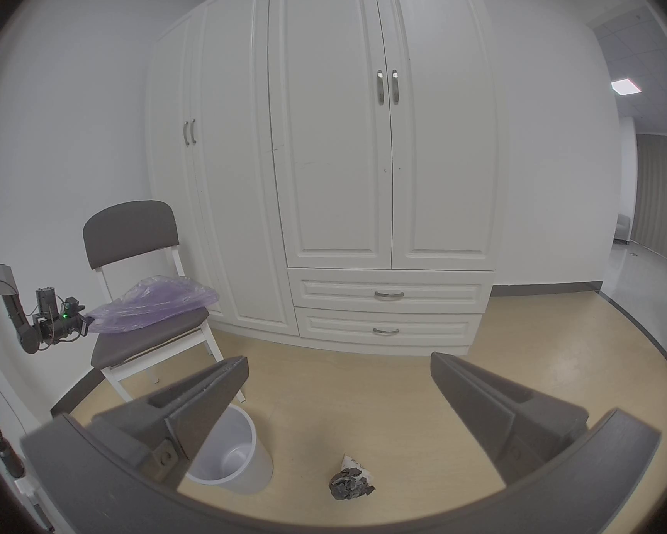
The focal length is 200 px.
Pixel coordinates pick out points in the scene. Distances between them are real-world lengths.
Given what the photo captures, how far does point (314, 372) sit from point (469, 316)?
2.275 feet

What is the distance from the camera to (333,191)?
0.635 meters

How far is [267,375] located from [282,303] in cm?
33.6

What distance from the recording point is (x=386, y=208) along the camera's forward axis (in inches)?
24.47

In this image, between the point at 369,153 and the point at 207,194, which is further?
the point at 207,194

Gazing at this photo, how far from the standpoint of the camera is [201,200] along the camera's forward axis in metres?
0.752

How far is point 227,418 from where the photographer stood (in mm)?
456

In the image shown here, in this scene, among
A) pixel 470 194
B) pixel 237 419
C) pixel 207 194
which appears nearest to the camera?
pixel 237 419

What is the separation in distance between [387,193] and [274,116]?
46.9cm

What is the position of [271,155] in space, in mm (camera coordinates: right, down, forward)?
(-218, -385, 624)

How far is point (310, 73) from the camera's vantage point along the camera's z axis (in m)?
0.484

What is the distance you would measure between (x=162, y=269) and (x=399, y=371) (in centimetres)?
140.1

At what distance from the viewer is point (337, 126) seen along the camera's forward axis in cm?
54.5

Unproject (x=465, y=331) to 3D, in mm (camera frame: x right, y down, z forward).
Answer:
(557, 278, 733)

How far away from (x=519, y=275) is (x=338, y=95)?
1557 millimetres

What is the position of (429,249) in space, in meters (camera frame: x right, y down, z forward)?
(0.328, -0.057, 0.643)

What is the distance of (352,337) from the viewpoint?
865 mm

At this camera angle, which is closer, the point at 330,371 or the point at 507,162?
the point at 507,162

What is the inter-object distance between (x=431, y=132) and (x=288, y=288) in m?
0.771

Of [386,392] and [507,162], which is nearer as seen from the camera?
[507,162]

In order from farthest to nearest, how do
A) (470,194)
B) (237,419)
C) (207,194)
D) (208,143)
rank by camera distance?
1. (207,194)
2. (208,143)
3. (470,194)
4. (237,419)

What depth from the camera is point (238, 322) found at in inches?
39.54

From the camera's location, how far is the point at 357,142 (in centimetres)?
55.5
